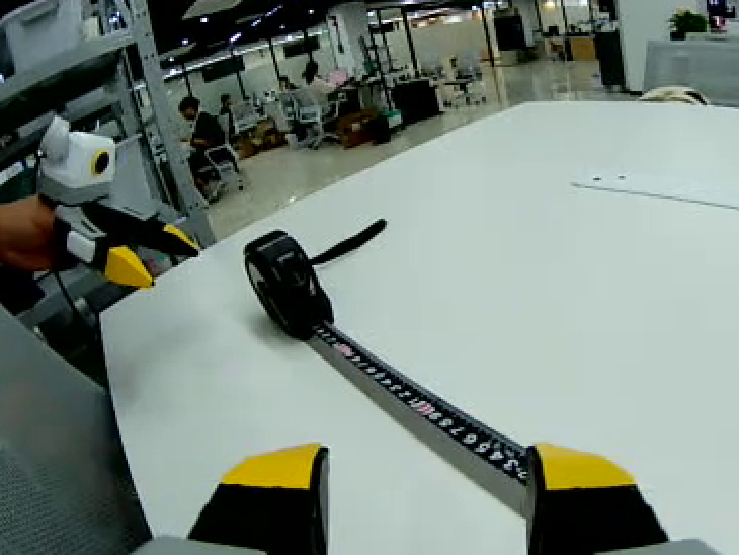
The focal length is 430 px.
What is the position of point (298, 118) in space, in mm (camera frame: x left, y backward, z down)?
(1001, -5460, -2115)

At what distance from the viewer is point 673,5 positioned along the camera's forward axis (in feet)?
10.34

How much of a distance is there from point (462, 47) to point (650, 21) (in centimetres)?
251.3

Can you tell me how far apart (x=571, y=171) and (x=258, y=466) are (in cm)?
58.0

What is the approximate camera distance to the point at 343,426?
27.1 centimetres

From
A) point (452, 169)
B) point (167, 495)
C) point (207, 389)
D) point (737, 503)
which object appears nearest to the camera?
point (737, 503)

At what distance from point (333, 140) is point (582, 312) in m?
5.37

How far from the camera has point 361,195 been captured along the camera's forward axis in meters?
0.69

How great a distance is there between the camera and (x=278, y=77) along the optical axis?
554.1cm

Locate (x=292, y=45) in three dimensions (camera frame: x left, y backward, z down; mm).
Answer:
(1217, -5522, -3318)

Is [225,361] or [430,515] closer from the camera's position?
[430,515]

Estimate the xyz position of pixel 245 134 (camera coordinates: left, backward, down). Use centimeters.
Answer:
(178.9, -565.0, -196.6)

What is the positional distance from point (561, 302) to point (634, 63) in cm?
527.1

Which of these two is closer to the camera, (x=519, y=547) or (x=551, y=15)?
(x=519, y=547)

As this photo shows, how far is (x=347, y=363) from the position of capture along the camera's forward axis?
1.043 feet

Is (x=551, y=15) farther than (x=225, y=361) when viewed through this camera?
Yes

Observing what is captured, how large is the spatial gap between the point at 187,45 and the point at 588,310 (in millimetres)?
6633

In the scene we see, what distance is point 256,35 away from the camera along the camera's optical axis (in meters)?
5.38

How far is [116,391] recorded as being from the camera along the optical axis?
0.38 metres

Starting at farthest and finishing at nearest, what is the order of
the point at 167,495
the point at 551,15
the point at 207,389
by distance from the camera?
1. the point at 551,15
2. the point at 207,389
3. the point at 167,495

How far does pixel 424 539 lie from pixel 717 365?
0.20 m

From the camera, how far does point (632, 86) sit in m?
4.04

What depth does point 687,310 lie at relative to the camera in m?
0.25
